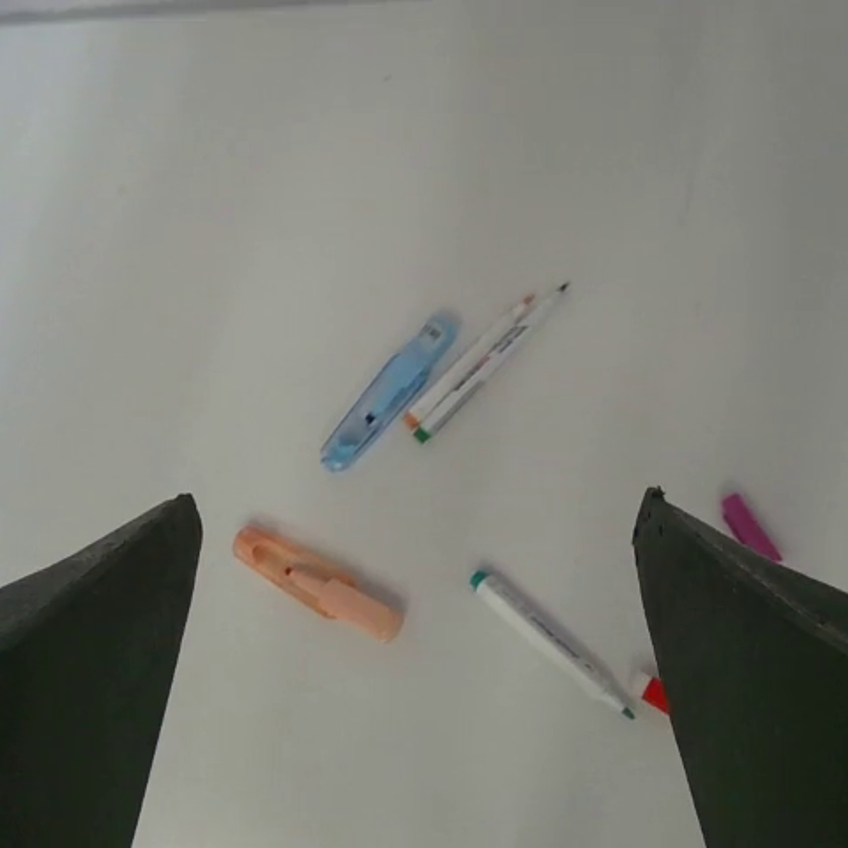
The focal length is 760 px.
Relative to my gripper, is the white pen located at 504,601 on the left or the right?
=> right
Give me the depth of the white pen located at 504,601. Use inches.
=> approx. 16.7 inches
